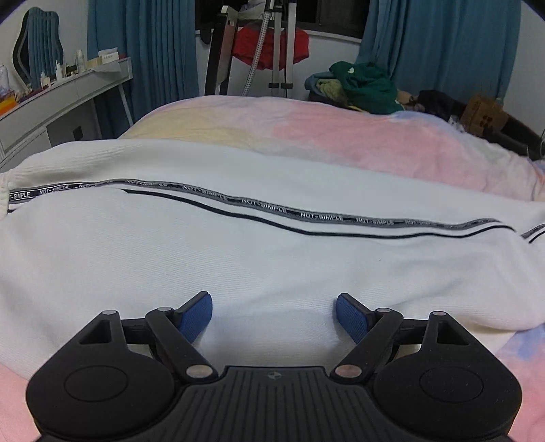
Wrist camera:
[request] Is there a bed in this image?
[reply] yes
[request] How far off is the spot at pixel [72, 135] from whoever took this picture (metres)? Number only.
[reply] 1.24
[request] In three-dimensional space, how far apart are the spot at pixel [178, 85] and the spot at pixel [341, 97] (metres)? Number only.
[reply] 1.11
